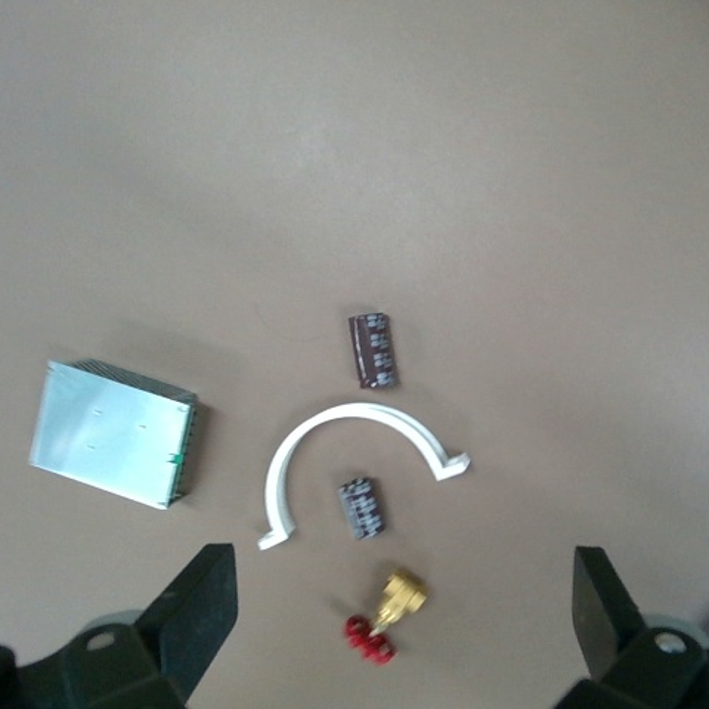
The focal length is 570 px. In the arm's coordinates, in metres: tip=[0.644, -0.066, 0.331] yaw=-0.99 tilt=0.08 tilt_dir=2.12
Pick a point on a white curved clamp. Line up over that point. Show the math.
White curved clamp: at (443, 466)
Spot straight below the gripper: (460, 398)
Error right in the image ≈ -0.014 m
Error up in the image ≈ -0.054 m
Image right, in the arm's axes = (cos(yaw), sin(yaw)) = (cos(-0.99), sin(-0.99)) = (0.549, -0.836)
Image up, in the arm's axes = (-sin(yaw), cos(yaw)) = (0.836, 0.549)
Move = error right * image right + error up * image up = -0.014 * (0.549, -0.836) + (-0.054) * (0.836, 0.549) = (-0.053, -0.018) m
New position = tip + move = (0.644, -0.066) + (-0.053, -0.018) = (0.591, -0.084) m
Distance to move = sqrt((-0.053)^2 + (-0.018)^2) = 0.056 m
Lined up already (within 0.02 m)? 0.056 >= 0.02, so no
